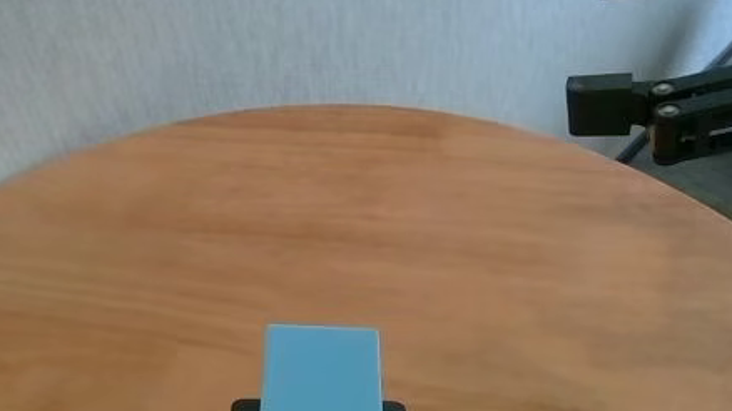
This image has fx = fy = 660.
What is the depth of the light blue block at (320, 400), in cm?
15.8
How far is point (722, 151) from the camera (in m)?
0.184
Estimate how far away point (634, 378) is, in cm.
29.0
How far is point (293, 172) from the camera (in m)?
0.435
